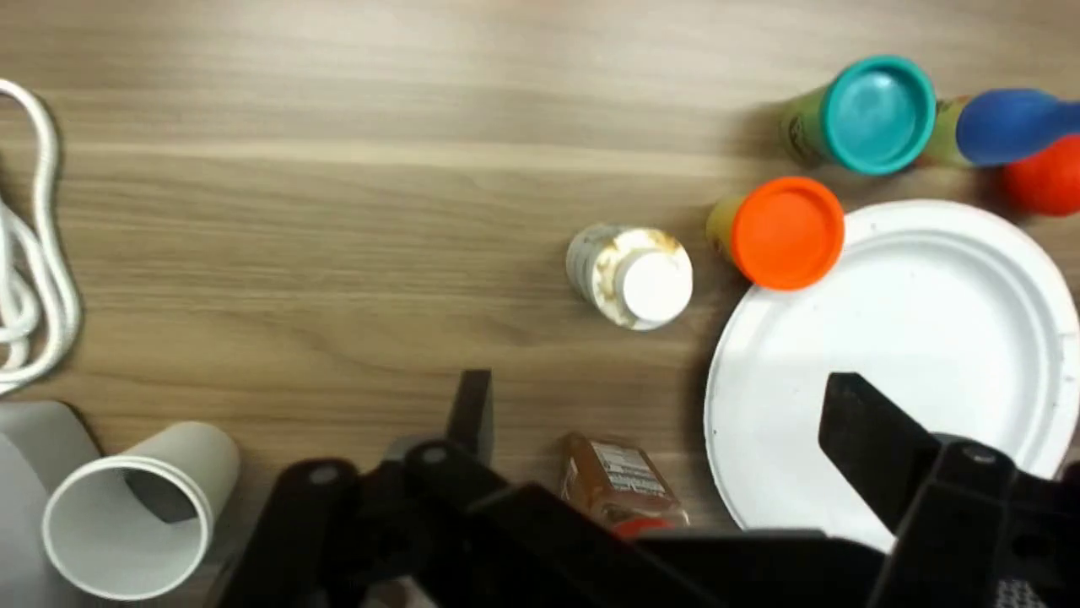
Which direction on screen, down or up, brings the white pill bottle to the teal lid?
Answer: up
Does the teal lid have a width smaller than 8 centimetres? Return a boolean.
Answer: true
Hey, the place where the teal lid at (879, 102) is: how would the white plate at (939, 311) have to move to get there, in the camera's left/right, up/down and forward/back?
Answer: left by 7.2 centimetres, up by 9.2 centimetres, back by 7.1 centimetres
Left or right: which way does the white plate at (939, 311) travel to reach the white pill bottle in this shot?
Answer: left
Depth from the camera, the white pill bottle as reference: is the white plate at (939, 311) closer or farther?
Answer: farther
